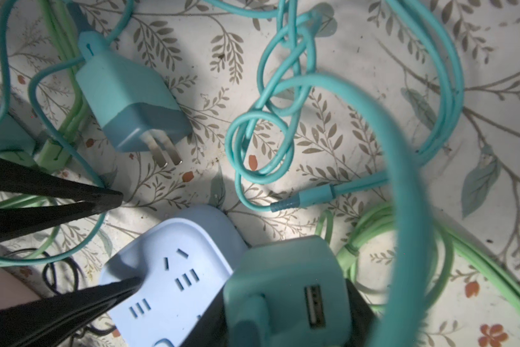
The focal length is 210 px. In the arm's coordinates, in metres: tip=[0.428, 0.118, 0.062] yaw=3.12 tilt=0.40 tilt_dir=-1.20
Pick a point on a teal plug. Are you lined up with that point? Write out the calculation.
Teal plug: pixel (279, 272)
Spot straight below the gripper: (288, 290)
Offset right in the picture ≈ 0.001 m
Offset up in the picture ≈ 0.020 m
Picture right, in the arm's axes = (cos(yaw), sin(yaw)) = (cos(3.12), sin(3.12)) = (-1.000, 0.022)
Picture up, in the arm's axes = (-sin(yaw), cos(yaw)) = (-0.022, -1.000)
Move = offset right × picture right + offset up × picture up = 0.001 × (-1.000, 0.022) + 0.020 × (-0.022, -1.000) = (-0.001, -0.020) m
Goal = tip + move = (0.428, 0.118) + (-0.001, -0.020) = (0.427, 0.098) m
Length of the move = √((-0.001)² + (-0.020)²) = 0.02002 m
Lined up (within 0.02 m)? 0.02002 ≥ 0.02, so no
